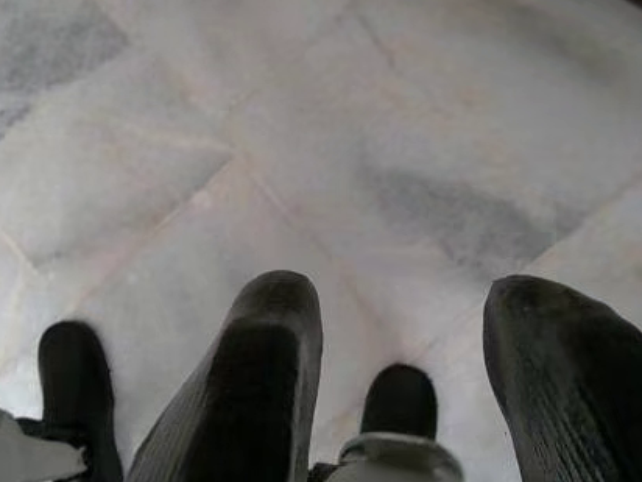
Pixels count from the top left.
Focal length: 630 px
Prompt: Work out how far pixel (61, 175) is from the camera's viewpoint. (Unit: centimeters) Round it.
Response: I'd say 68 cm.

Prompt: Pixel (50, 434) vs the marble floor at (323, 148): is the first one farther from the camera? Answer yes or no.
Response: no

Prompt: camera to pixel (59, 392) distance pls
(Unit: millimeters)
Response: The camera is 623 mm from pixel (59, 392).

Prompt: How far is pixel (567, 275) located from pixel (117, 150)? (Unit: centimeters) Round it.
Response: About 49 cm apart.

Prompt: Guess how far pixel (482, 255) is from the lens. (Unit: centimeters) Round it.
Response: It's about 63 cm away.

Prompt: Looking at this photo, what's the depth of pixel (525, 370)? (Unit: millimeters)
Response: Pixel (525, 370) sits about 83 mm away.

